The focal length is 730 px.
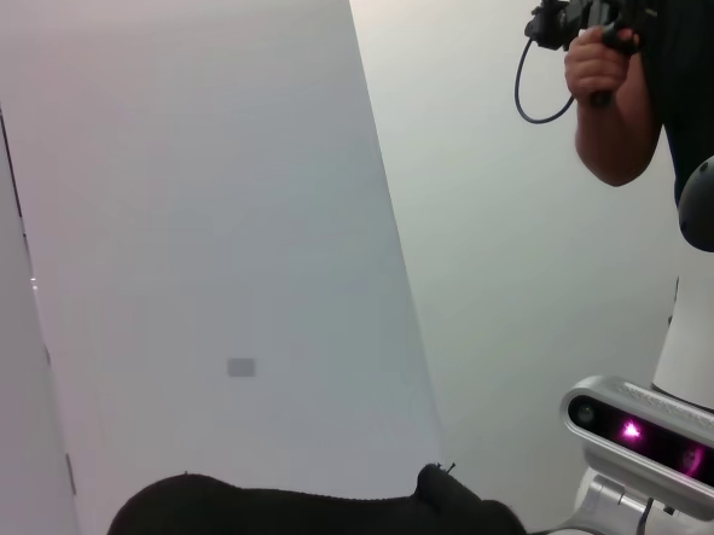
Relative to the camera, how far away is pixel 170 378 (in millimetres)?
797

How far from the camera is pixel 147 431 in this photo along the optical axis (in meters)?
0.791

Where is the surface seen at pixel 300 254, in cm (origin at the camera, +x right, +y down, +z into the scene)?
(-6.3, -1.5, 81.3)

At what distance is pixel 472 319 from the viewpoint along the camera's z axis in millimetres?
1738

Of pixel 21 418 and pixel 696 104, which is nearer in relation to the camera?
pixel 21 418

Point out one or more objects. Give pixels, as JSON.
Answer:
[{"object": "bag", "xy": [307, 529]}]

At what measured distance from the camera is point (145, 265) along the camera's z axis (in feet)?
2.635

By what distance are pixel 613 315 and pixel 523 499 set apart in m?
0.478

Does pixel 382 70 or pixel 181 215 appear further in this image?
pixel 382 70

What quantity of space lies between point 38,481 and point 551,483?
127.8 centimetres

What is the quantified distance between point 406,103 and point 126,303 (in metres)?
1.109

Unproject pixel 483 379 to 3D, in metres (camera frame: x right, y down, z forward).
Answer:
(0.299, 0.266, 1.733)

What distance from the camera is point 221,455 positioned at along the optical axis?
794 millimetres

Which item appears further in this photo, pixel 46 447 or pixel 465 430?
pixel 465 430

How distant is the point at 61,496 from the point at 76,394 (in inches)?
4.16

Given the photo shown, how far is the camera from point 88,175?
0.807m

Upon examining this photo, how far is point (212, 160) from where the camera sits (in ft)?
2.673

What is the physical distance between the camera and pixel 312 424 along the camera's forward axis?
802mm
